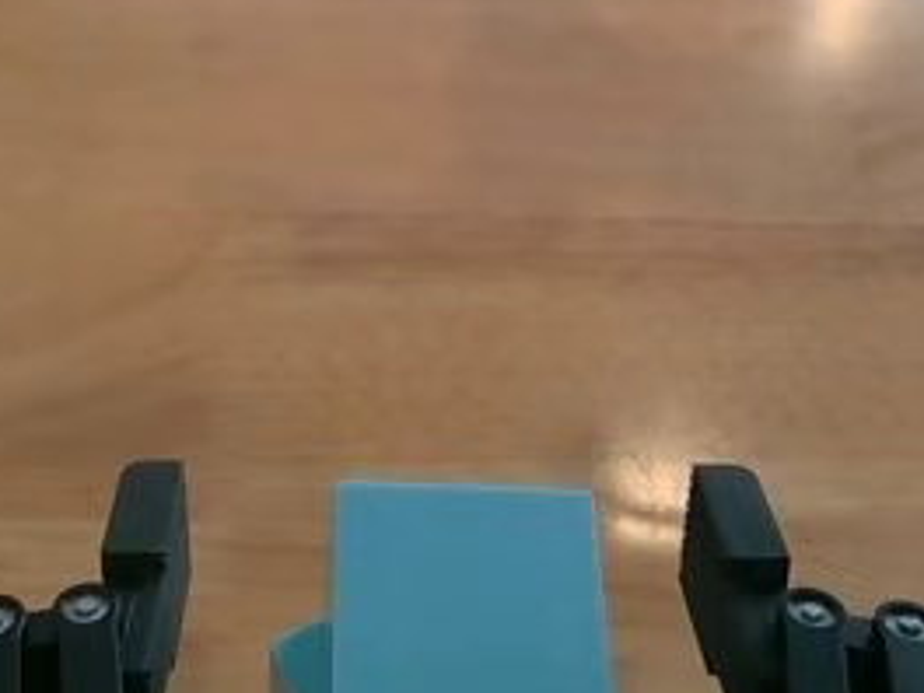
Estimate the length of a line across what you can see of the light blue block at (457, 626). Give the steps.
Physical span ≈ 2.9 cm
Opposite edges: (334, 626), (607, 626)
Apparent span = 607 - 334 = 273 px
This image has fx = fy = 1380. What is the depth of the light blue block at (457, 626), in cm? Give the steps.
Depth = focal length · physical span / apparent span = 1380 · 2.9 / 273 = 14.7 cm
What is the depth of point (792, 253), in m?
0.307
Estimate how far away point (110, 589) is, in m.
0.155
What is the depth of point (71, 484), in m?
0.256
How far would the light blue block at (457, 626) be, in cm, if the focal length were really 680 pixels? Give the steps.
Depth = focal length · physical span / apparent span = 680 · 2.9 / 273 = 7.2 cm
